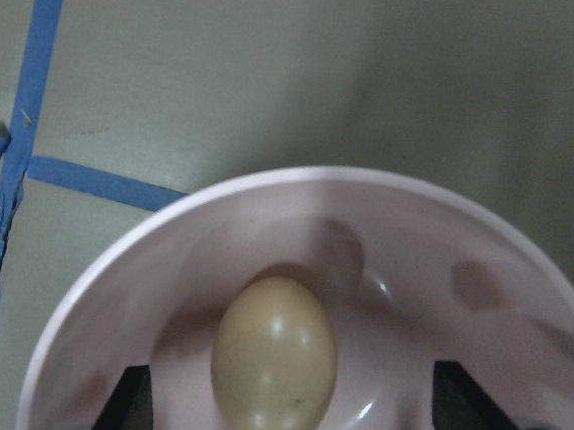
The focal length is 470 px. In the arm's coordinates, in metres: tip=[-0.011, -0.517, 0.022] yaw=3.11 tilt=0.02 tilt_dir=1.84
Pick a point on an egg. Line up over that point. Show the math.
Egg: pixel (275, 349)
Where the gripper would land: (288, 376)
Offset right in the picture ≈ -0.004 m
Offset up in the picture ≈ 0.014 m
Picture right, in the arm's axes = (cos(yaw), sin(yaw)) = (cos(3.11), sin(3.11)) = (-1.000, 0.032)
Picture up, in the arm's axes = (-sin(yaw), cos(yaw)) = (-0.032, -1.000)
Move = offset right · picture right + offset up · picture up = -0.004 · (-1.000, 0.032) + 0.014 · (-0.032, -1.000) = (0.004, -0.014) m
Goal = tip + move = (-0.011, -0.517) + (0.004, -0.014) = (-0.007, -0.531) m
Distance to move = √(0.004² + (-0.014)²) = 0.015 m
Lined up already (within 0.02 m)? 0.015 < 0.02, so yes
